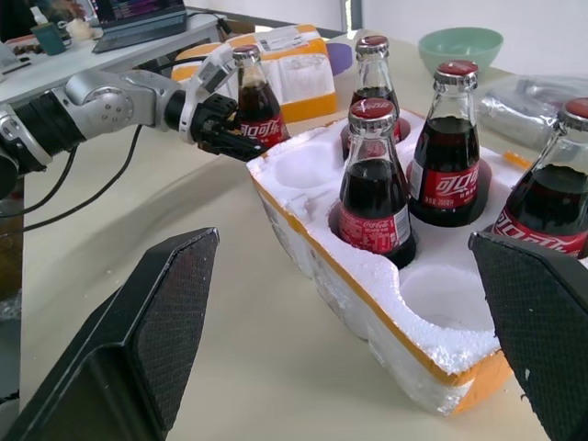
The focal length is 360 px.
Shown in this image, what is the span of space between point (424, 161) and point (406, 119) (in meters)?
0.101

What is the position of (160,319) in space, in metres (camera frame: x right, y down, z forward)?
(-0.024, 0.018, 0.066)

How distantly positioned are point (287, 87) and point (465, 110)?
0.357m

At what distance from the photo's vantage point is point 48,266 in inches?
17.19

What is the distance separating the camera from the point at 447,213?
11.40 inches

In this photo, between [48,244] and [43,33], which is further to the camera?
[43,33]

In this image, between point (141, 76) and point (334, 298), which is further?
point (141, 76)

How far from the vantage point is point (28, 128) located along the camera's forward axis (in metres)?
0.357

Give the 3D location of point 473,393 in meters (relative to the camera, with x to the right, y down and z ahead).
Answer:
(0.113, 0.108, 0.224)

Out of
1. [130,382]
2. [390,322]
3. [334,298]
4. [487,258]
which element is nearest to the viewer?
[130,382]

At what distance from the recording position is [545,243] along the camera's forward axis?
0.732 feet

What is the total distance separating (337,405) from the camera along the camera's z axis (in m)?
0.268

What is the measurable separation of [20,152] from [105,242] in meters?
0.139

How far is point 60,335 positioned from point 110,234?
140 mm

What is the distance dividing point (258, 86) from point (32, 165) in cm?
24.9

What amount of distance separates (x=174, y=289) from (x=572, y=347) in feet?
0.241

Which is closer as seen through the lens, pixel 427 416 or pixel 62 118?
pixel 427 416

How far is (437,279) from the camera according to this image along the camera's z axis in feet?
0.821

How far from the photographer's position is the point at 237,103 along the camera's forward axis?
0.425 metres

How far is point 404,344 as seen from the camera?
0.208 m

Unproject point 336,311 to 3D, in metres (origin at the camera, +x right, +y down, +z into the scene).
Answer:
(0.039, 0.080, 0.315)

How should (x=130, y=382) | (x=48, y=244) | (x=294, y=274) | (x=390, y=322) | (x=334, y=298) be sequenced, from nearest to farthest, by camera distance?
1. (x=130, y=382)
2. (x=390, y=322)
3. (x=334, y=298)
4. (x=294, y=274)
5. (x=48, y=244)

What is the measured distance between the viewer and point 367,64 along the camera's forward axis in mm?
313
